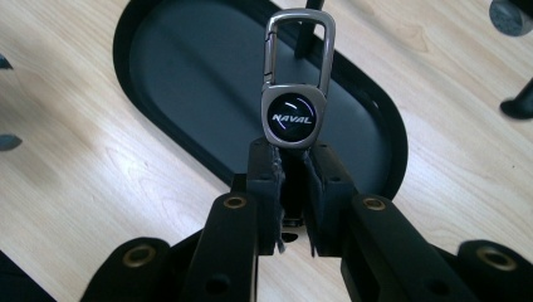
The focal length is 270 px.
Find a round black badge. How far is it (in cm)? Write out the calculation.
Pixel: (291, 116)
Opposite edges: (291, 93), (291, 141)
Apparent size = 141 - 93 = 48 px
Physical size ≈ 1.4 cm
Depth = focal length · physical size / apparent size = 270 · 1.4 / 48 = 7.9 cm
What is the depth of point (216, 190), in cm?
26.7
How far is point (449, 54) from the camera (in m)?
0.279
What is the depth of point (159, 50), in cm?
27.4
